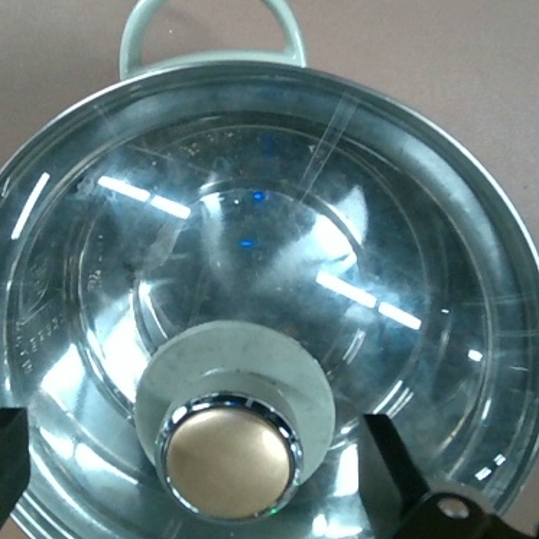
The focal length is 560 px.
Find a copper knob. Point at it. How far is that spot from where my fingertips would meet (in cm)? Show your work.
Where the fingertips would meet: at (194, 441), depth ~ 16.4 cm
Copper knob: at (229, 453), depth ~ 15.7 cm
Ahead = object depth - fingertip depth = 15.7 - 16.4 = -0.7 cm
Right of the fingertips ~ 1.0 cm
Down from the fingertips ~ 0.0 cm
Total distance = sqrt(ahead**2 + right**2 + down**2) = sqrt((-0.7)**2 + 1.0**2 + 0.0**2) = 1.2 cm
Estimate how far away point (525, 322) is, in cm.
20.8
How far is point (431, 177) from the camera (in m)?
0.21
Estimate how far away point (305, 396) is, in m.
0.18
